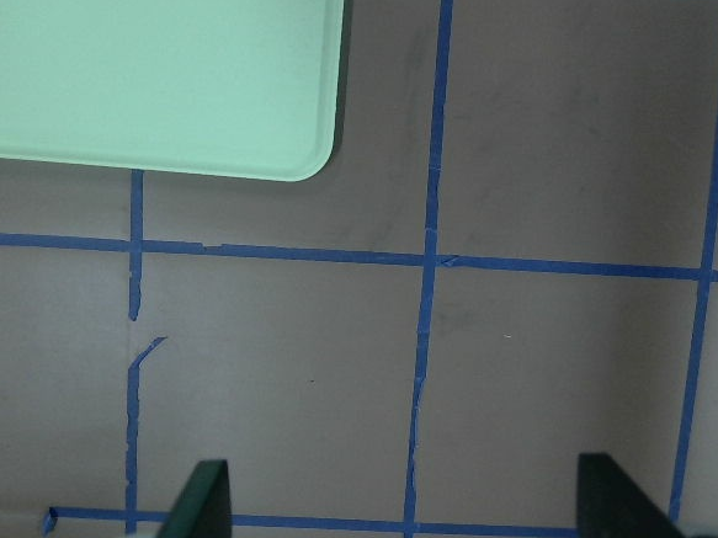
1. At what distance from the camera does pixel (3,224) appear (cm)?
47 cm
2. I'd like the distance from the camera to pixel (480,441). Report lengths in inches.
19 in
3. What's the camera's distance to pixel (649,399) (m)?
0.49 m
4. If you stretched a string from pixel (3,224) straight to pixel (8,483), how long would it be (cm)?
22 cm
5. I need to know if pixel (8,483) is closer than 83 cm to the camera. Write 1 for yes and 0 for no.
1
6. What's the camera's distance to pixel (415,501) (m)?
0.50 m
